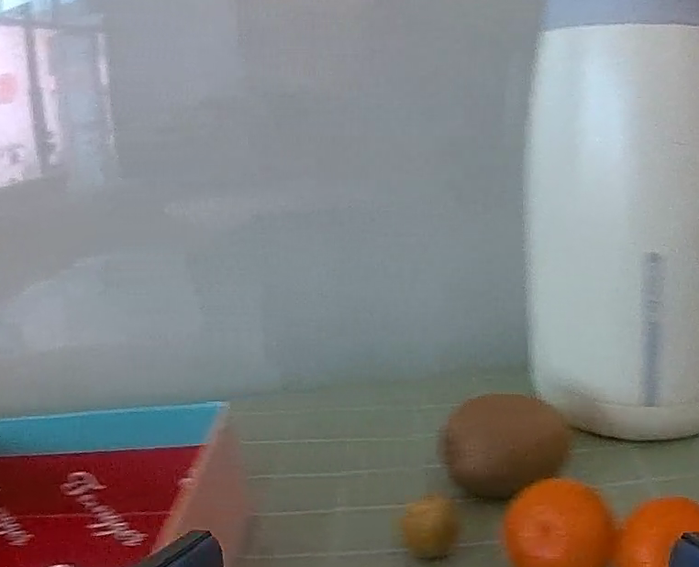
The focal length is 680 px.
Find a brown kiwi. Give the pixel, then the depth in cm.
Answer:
(504,443), 28.3 cm

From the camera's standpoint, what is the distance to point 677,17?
275 mm

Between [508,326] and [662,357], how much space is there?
151 millimetres

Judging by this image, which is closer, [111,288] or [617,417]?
[617,417]

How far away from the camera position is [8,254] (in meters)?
0.480

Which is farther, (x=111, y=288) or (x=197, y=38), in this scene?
(x=111, y=288)

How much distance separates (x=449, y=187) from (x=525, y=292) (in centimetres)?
8.5

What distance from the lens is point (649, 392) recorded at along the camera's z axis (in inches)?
12.03

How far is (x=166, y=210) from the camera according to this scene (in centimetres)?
45.6

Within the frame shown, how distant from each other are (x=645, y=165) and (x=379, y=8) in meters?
0.203

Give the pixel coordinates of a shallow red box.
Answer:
[64,519]

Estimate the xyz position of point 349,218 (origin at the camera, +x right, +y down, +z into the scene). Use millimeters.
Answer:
(0, -42, 441)

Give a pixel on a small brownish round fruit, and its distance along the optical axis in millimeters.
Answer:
(431, 526), 253 millimeters

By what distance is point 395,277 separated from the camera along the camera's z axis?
0.446 m

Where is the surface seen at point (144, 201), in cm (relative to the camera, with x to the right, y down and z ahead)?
(-14.1, -5.8, 45.6)

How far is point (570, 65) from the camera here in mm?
302

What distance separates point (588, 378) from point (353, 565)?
148 mm

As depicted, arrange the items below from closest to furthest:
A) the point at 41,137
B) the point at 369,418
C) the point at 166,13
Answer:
the point at 369,418 → the point at 166,13 → the point at 41,137

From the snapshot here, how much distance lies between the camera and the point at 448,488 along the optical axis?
0.311 m

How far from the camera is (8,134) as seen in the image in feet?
1.501

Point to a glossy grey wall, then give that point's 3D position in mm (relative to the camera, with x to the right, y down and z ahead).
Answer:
(266, 107), at (-55, -113, 431)
